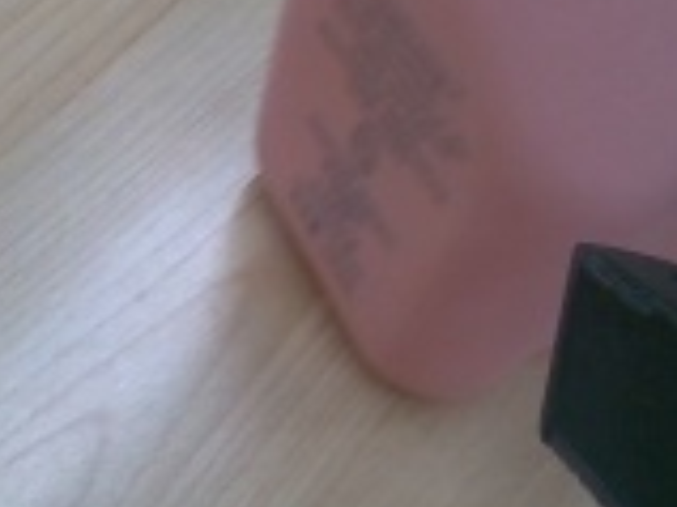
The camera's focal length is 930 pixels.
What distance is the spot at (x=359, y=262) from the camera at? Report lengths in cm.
15.4 cm
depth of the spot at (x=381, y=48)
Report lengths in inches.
5.1 in
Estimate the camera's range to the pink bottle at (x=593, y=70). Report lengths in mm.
110 mm
